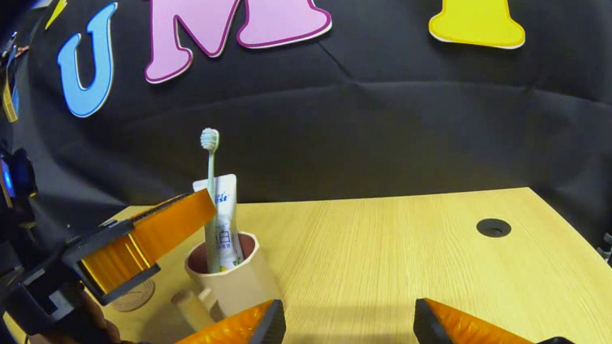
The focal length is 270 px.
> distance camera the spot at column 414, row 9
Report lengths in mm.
I'd estimate 297 mm.
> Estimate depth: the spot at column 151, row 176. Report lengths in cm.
Looks like 59.0 cm.
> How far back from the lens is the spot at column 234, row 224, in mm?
Close to 245 mm.
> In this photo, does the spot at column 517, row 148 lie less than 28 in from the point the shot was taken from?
yes
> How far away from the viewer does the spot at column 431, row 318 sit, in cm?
The depth is 10.0 cm.
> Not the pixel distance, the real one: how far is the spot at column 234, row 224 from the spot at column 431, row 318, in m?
Around 0.197 m.
